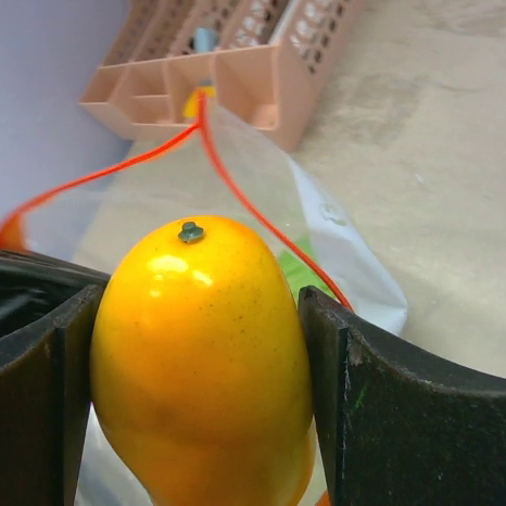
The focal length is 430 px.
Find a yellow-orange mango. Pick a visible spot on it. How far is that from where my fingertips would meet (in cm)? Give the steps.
Where the fingertips would meet: pixel (202, 296), depth ≈ 15.0 cm
Yellow-orange mango: pixel (197, 365), depth ≈ 10.0 cm
Ahead = object depth - fingertip depth = 10.0 - 15.0 = -5.0 cm
Right of the fingertips ≈ -0.1 cm
Down from the fingertips ≈ 1.1 cm
Straight-line distance = √(ahead² + right² + down²) = √((-5.0)² + (-0.1)² + 1.1²) = 5.1 cm
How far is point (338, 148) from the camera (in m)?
0.418
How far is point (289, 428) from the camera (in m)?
0.108
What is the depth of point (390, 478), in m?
0.079
